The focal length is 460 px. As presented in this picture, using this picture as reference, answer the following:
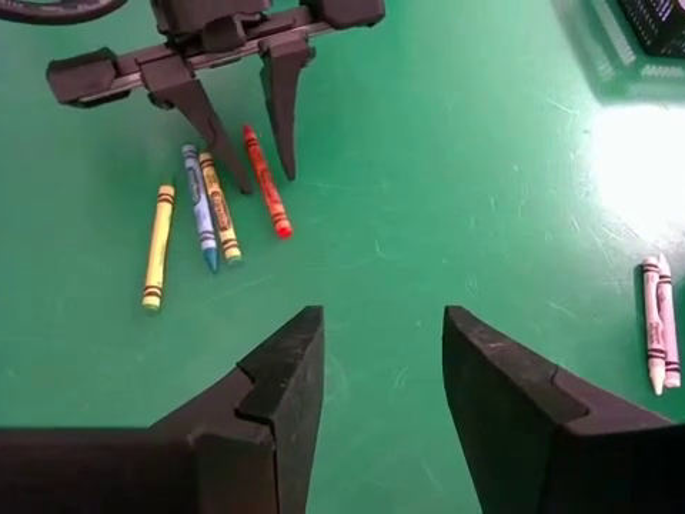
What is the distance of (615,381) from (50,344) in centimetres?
31.0

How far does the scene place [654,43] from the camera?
1.361 feet

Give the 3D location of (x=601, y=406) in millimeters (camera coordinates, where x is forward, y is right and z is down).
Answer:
(63, 36, 21)

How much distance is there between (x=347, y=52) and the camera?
36.9cm

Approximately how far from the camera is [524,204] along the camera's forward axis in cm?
32.0

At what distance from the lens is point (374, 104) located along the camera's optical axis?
1.135ft

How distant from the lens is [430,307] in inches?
10.76

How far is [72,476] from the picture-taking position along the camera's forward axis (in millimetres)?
34

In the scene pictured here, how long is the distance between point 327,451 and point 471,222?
0.17 meters

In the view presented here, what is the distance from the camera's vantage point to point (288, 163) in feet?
0.95

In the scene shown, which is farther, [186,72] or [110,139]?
[110,139]

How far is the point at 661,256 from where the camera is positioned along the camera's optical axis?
1.011 feet

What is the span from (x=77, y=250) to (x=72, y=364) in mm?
65

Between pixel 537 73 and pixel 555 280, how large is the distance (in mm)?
198

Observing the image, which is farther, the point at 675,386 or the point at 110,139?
the point at 110,139

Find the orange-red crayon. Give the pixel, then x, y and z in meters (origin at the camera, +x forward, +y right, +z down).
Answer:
[263,180], at (0.295, -0.050, -0.048)

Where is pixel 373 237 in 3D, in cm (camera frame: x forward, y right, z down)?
(29.1, 1.9, -1.2)

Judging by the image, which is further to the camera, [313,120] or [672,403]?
[313,120]
